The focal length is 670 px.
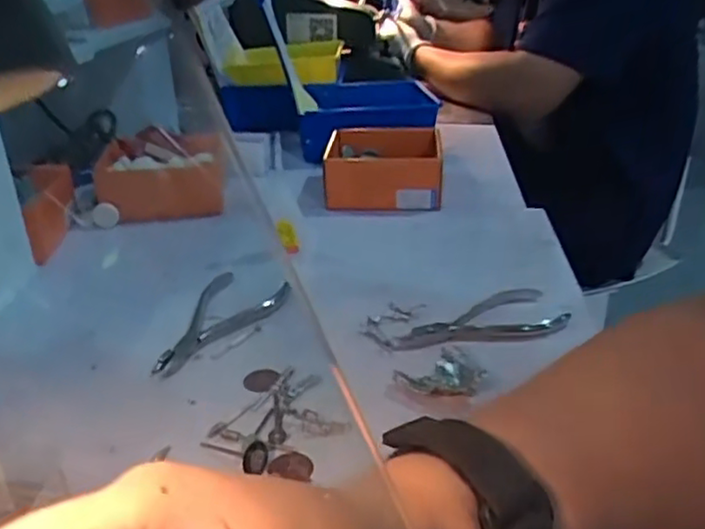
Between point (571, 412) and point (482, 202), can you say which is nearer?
point (571, 412)

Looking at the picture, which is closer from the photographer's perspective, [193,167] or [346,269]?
[346,269]

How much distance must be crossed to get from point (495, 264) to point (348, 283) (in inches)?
4.89

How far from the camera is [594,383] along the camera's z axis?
27.8 cm

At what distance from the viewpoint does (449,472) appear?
20.8 cm

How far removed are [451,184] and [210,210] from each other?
10.31 inches

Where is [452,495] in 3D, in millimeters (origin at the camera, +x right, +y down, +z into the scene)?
(30, 68, 199)

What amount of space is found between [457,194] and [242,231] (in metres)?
0.23

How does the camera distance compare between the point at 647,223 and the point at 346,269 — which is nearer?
the point at 346,269

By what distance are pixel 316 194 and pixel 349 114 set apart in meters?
0.13

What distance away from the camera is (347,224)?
662 mm

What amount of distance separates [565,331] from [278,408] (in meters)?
0.21

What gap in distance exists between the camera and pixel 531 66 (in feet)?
3.37

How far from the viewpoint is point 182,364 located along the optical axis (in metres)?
0.43

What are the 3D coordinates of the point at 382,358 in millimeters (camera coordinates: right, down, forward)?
(19, 61, 441)

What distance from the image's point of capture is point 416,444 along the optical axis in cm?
22.9

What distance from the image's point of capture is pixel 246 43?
1124 mm

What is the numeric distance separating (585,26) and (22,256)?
3.002 feet

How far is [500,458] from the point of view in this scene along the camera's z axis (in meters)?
0.22

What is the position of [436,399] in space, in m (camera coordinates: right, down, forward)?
(0.050, 0.080, 0.399)

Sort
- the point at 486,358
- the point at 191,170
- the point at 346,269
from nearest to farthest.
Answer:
1. the point at 486,358
2. the point at 346,269
3. the point at 191,170

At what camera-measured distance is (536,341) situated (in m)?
0.46

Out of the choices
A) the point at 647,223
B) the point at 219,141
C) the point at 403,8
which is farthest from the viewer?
the point at 647,223
